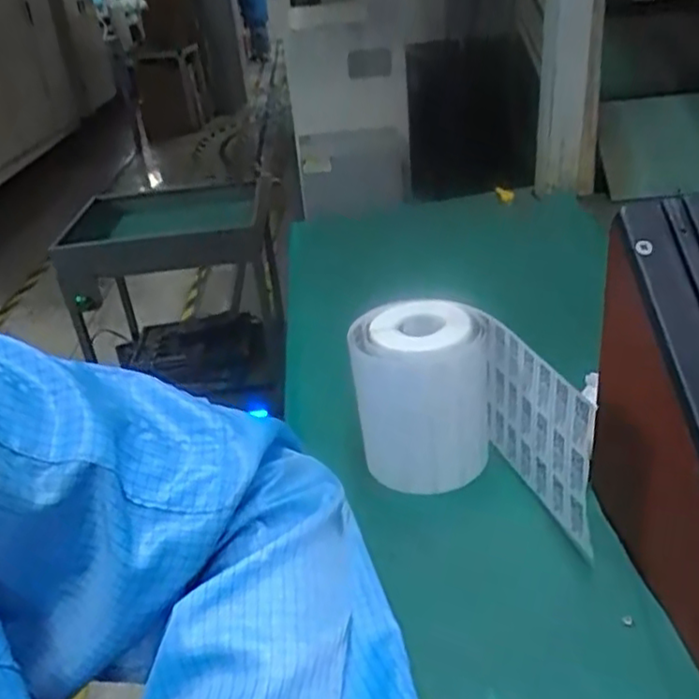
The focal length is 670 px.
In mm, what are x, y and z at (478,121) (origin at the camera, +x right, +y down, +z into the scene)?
(200, -354, 1046)

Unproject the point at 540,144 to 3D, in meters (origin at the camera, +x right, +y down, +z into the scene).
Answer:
(0.208, -0.224, 0.737)

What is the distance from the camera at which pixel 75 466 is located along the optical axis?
9.87 inches

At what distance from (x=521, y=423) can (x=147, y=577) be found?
0.227 meters

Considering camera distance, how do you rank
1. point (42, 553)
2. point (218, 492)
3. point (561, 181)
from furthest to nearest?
point (561, 181), point (218, 492), point (42, 553)

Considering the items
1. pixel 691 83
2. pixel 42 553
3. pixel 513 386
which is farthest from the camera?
pixel 691 83

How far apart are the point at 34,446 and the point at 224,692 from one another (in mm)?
119

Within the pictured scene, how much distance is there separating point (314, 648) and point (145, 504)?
0.091 m

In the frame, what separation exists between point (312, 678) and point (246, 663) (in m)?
0.027

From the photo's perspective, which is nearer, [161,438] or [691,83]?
[161,438]

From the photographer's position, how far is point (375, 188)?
1.466 m

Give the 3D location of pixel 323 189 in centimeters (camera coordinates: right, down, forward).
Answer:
(-6.3, -39.0, 164.8)

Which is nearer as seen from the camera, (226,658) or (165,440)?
(226,658)

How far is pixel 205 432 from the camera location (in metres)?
0.305

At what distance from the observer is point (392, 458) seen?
41.5 centimetres

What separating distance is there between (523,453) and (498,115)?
674mm

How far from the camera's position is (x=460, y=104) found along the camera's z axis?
3.607ft

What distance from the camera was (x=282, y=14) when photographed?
4.166 feet

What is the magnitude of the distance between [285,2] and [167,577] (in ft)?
3.911

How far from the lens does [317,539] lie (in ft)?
1.003

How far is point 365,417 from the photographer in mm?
417

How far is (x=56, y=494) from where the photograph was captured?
0.807 ft

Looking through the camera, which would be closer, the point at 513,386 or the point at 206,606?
the point at 206,606
